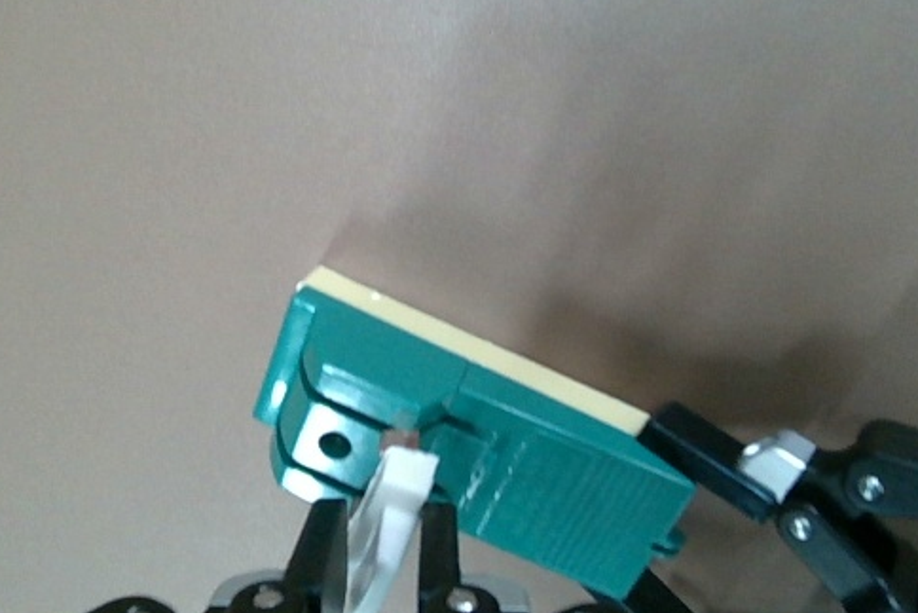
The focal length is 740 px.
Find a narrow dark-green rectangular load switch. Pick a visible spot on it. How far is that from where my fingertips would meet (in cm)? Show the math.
Where the fingertips would meet: pixel (385, 547), depth ≈ 16.4 cm
Narrow dark-green rectangular load switch: pixel (549, 477), depth ≈ 19.3 cm
Ahead = object depth − fingertip depth = 19.3 − 16.4 = 2.9 cm
Right of the fingertips ≈ 4.1 cm
Down from the fingertips ≈ -0.8 cm
Distance = √(ahead² + right² + down²) = √(2.9² + 4.1² + (-0.8)²) = 5.1 cm
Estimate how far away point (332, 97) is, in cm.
20.3
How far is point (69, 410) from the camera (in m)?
0.259
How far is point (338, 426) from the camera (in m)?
0.182
